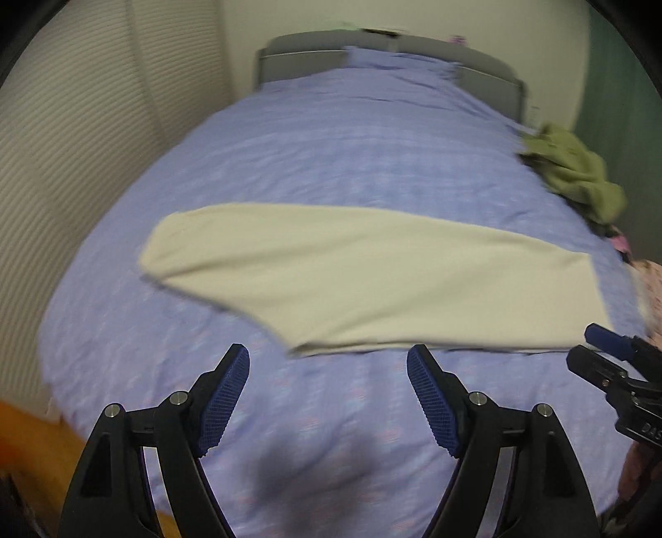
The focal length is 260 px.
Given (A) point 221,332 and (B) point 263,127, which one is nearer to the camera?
(A) point 221,332

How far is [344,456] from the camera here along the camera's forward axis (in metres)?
0.23

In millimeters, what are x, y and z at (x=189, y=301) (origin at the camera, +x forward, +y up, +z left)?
(364, -34, 220)

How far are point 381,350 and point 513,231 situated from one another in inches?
15.22

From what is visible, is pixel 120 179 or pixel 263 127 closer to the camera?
pixel 263 127

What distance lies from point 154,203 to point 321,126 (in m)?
0.54

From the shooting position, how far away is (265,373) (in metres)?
0.30

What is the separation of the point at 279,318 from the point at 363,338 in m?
0.11

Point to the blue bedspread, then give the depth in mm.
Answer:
(331, 157), 563 mm

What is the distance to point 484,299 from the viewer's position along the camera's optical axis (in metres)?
0.33

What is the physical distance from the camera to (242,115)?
0.86m

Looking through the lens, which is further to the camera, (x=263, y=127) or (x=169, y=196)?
(x=263, y=127)

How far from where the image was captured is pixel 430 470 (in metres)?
0.21

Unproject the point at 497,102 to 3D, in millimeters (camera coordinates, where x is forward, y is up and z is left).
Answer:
(988, 1069, -1034)

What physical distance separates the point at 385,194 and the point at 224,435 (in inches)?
18.96

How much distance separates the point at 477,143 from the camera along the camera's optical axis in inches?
26.32

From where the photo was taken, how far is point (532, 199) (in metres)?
0.49

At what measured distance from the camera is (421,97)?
0.90 m
